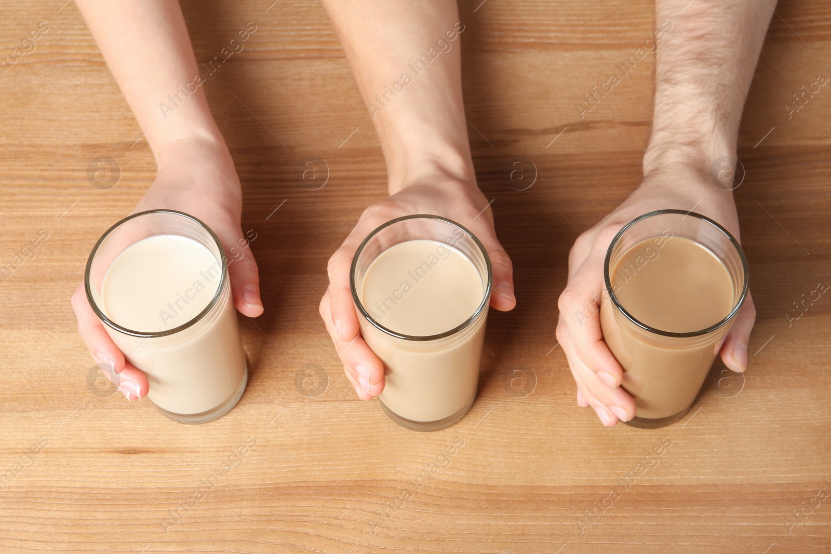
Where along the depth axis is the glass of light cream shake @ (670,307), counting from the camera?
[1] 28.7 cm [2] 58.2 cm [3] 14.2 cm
2
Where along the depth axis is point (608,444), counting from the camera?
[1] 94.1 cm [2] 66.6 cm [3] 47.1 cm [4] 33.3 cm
2
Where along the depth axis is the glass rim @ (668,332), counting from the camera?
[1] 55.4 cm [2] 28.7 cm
1
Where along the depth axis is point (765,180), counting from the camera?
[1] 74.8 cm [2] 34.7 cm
1
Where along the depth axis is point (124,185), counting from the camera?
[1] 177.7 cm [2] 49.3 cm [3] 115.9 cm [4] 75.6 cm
4
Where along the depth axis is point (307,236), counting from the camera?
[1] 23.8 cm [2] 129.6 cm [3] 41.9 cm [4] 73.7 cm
4
